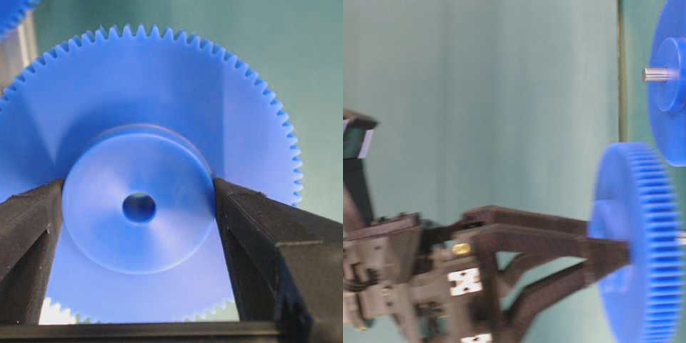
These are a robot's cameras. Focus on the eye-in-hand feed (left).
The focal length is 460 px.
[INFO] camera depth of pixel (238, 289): 13.2 cm
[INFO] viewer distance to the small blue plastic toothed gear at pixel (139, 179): 15.9 cm
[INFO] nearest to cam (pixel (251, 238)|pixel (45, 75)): pixel (251, 238)
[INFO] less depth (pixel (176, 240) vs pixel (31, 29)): pixel (176, 240)
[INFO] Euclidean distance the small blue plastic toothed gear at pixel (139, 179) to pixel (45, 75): 5.0 cm
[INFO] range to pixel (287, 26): 28.5 cm
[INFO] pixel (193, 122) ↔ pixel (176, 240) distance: 4.4 cm
